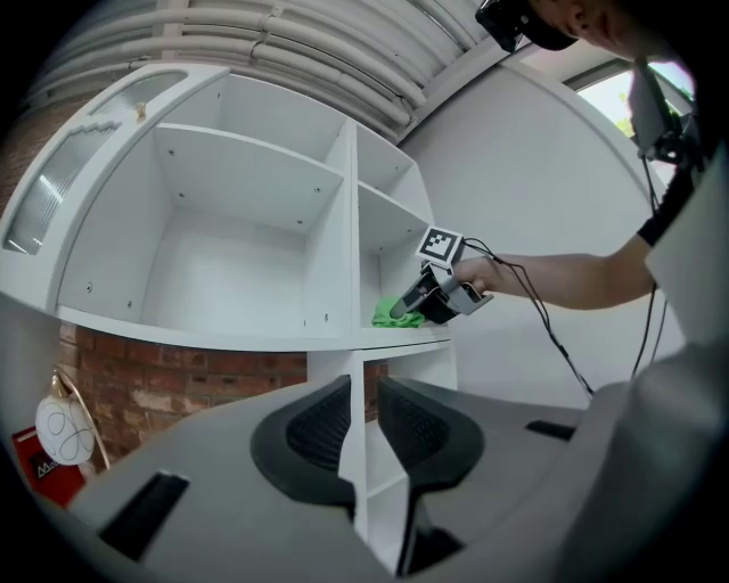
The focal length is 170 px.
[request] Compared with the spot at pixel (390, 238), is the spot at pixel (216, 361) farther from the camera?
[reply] No.
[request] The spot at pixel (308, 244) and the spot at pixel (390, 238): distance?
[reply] 25.6 cm.
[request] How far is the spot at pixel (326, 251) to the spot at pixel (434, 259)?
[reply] 20.4 cm.
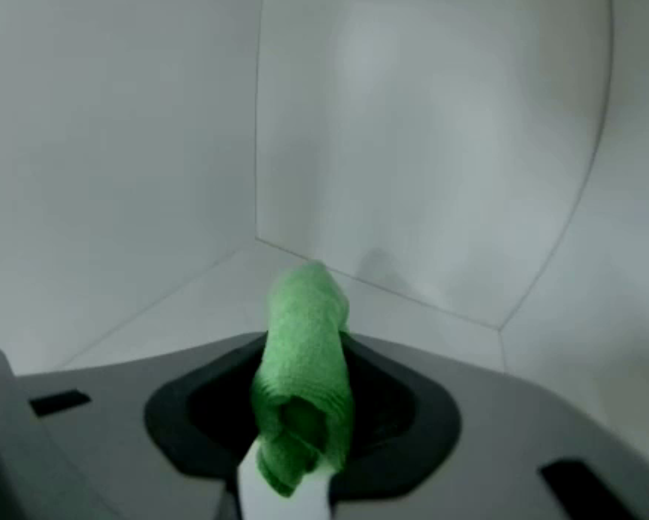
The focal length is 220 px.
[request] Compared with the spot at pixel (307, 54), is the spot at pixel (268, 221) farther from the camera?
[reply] Yes.
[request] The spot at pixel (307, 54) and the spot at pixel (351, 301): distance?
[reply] 20.0 cm.
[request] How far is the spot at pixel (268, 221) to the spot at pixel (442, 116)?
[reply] 17.8 cm.
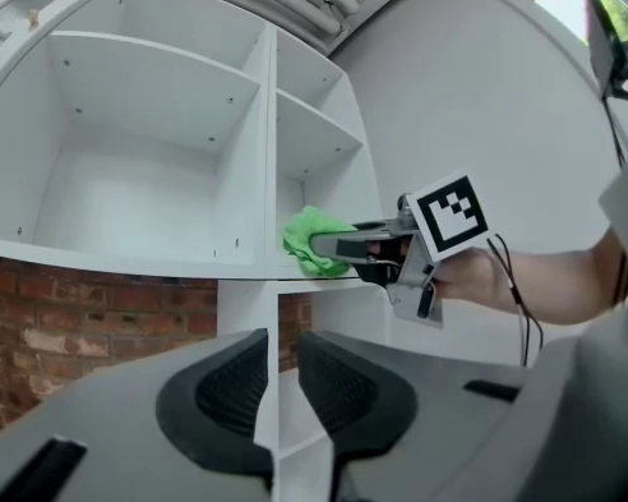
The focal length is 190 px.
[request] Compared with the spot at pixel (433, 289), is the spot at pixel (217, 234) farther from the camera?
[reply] Yes.
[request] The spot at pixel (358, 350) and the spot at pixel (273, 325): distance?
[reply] 15.8 cm.
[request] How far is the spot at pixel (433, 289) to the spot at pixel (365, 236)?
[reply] 9.7 cm.
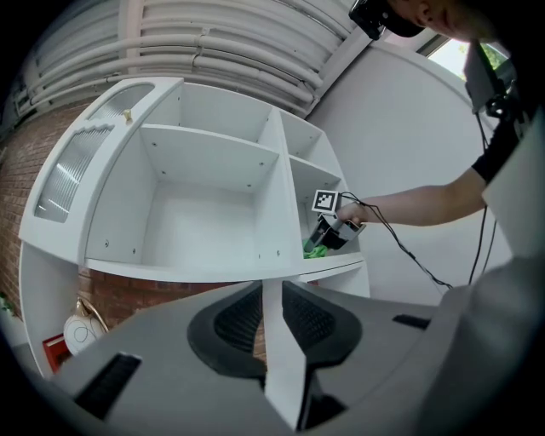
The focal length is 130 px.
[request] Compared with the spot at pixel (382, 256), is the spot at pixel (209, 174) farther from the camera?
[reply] No.
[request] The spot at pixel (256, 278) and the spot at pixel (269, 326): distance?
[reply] 32.8 cm.
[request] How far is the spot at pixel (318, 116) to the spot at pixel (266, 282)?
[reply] 153.2 cm.
